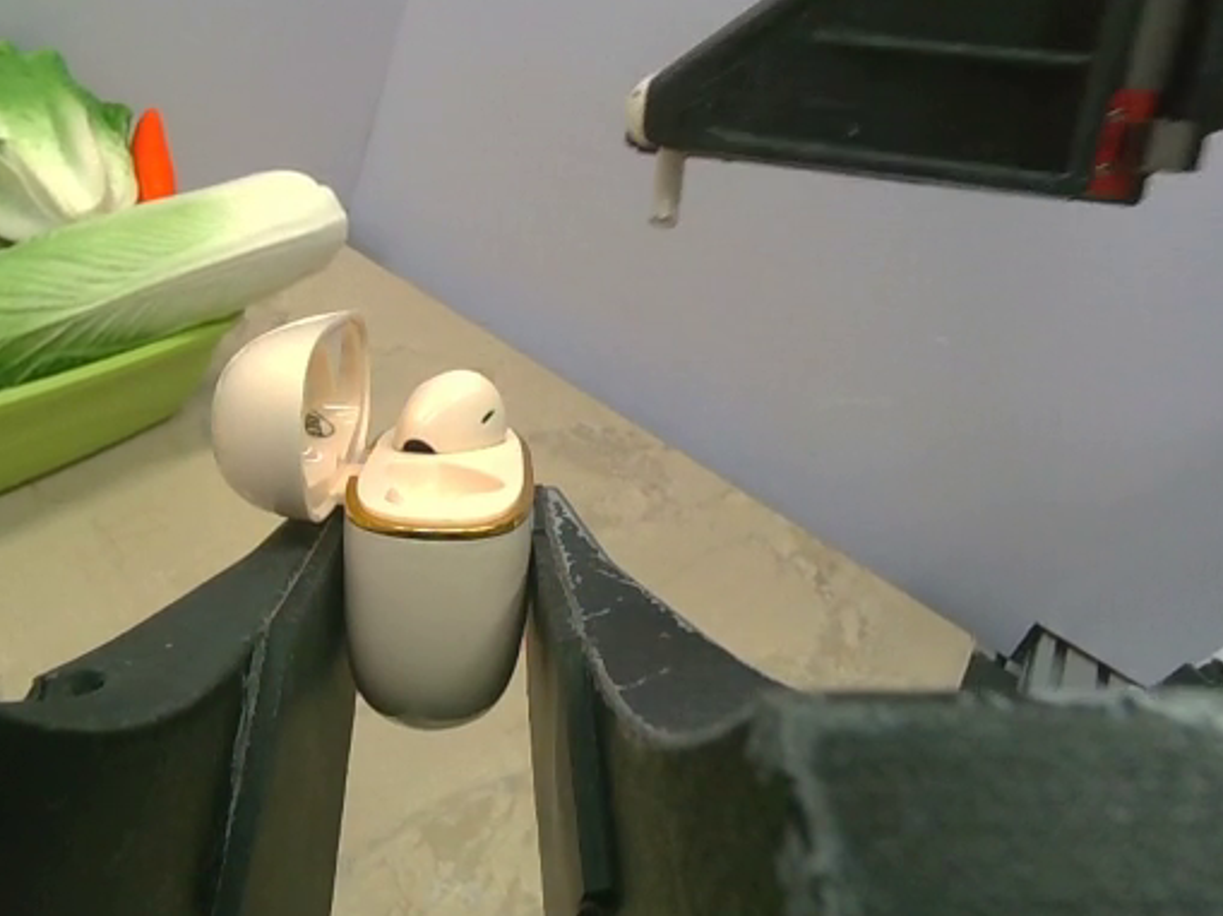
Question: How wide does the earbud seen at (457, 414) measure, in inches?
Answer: About 0.6 in

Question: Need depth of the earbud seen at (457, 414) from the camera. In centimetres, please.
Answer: About 13.2 cm

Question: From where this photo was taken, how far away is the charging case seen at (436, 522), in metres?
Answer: About 0.105 m

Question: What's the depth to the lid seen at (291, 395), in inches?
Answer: About 4.1 in

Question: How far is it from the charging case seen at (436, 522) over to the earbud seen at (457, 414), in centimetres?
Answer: About 2.8 cm

